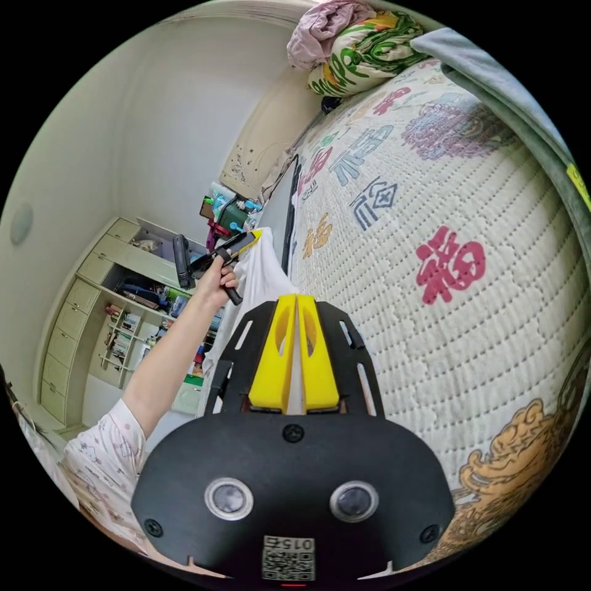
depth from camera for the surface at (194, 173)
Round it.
111 inches

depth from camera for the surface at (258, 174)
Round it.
116 inches

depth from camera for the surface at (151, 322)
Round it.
169 inches

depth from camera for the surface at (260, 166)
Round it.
110 inches

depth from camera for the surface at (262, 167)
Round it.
110 inches

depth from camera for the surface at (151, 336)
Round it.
164 inches

